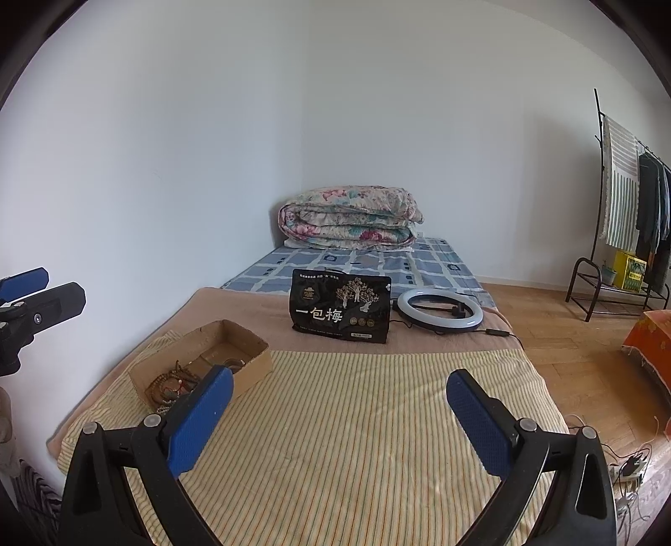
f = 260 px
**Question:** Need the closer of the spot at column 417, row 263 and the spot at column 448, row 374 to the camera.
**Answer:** The spot at column 448, row 374.

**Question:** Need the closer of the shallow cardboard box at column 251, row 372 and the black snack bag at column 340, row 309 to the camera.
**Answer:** The shallow cardboard box.

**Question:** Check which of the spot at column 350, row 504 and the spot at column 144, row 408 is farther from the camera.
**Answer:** The spot at column 144, row 408.

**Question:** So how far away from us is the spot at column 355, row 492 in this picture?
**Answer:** 10.4 inches.

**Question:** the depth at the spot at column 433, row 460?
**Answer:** 11.8 inches.

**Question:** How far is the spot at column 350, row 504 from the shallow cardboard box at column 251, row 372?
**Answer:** 11.2 inches.

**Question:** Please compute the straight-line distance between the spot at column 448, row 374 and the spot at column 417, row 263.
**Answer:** 29.2 inches.

